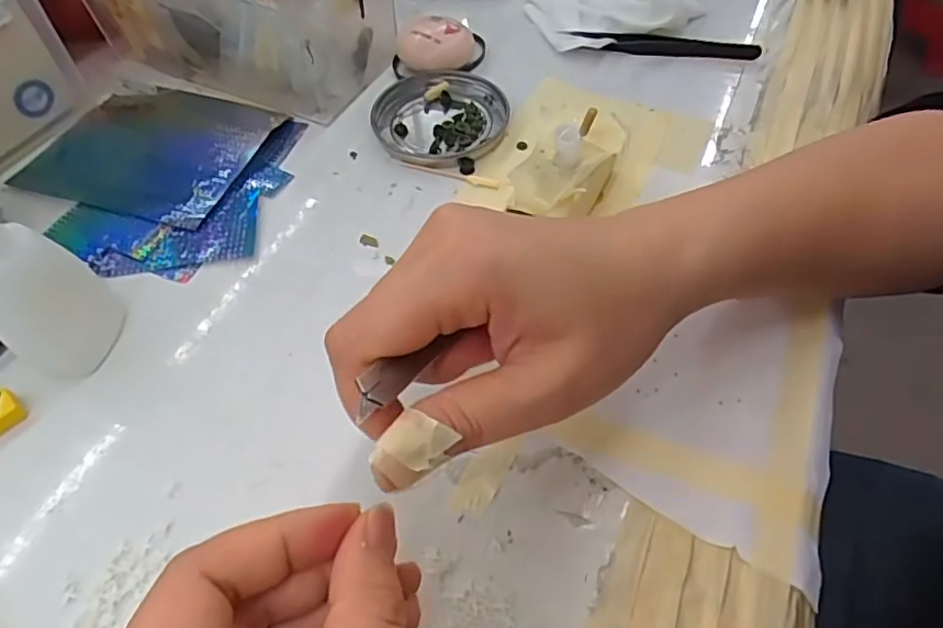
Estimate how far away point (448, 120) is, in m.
0.363
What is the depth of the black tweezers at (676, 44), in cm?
40.9
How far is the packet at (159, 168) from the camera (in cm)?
35.9
